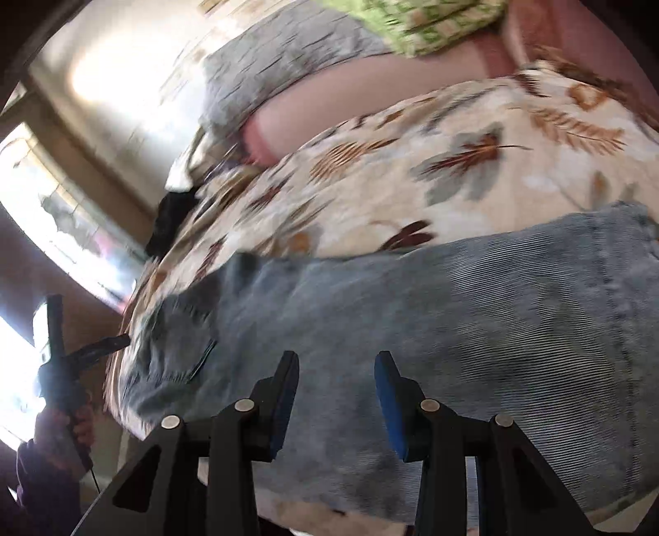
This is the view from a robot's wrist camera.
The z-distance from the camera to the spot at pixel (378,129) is 38.9 centimeters.
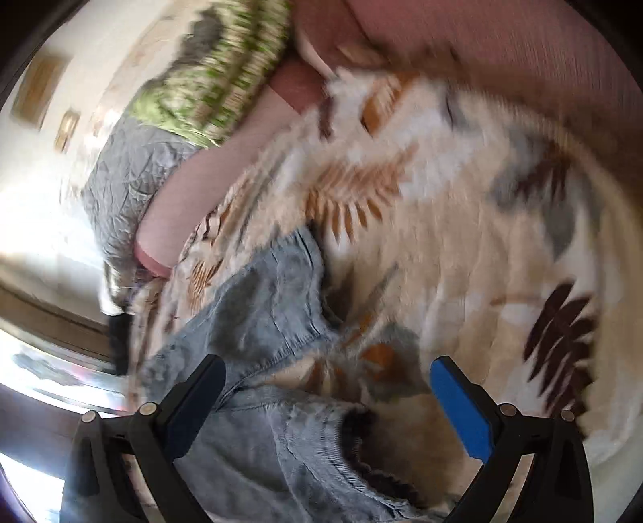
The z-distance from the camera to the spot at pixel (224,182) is 56.7 centimeters.
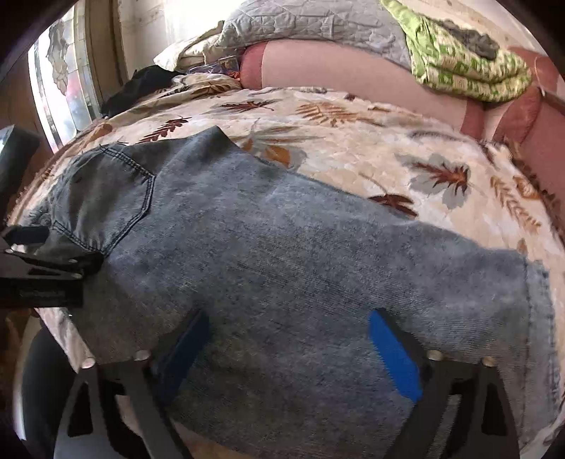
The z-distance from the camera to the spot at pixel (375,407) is 8.1 centimeters.
